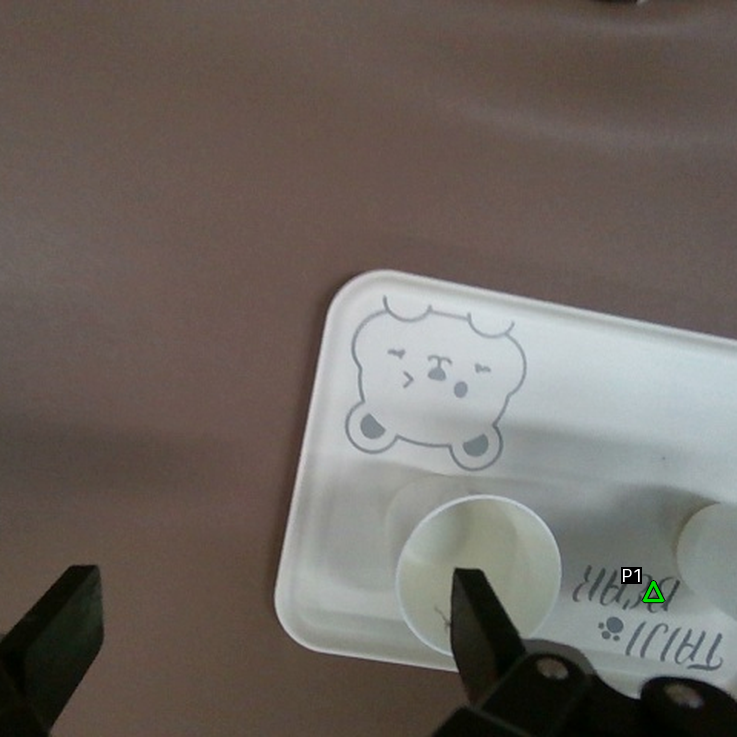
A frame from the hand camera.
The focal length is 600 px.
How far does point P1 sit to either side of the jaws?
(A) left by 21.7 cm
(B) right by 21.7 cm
(B)

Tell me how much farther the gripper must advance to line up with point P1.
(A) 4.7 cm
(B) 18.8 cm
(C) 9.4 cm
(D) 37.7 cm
(B)

